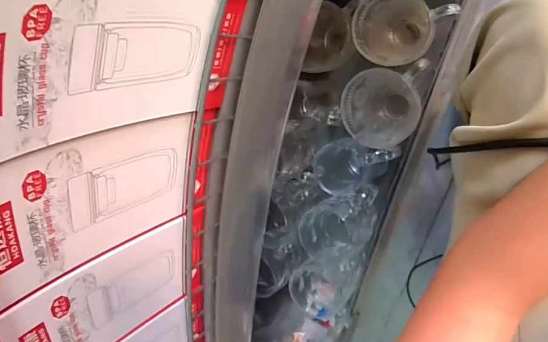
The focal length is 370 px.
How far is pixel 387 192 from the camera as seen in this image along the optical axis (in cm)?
58.9

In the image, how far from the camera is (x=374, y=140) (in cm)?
54.7

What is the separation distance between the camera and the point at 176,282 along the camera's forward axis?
30.7cm

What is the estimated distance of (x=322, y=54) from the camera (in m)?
0.620

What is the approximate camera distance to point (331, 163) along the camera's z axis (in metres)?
0.649

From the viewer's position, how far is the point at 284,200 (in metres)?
0.639

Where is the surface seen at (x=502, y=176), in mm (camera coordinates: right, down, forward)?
(136, 0, 196)

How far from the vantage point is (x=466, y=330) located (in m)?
0.157

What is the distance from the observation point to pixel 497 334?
161 mm

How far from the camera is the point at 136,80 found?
0.205m
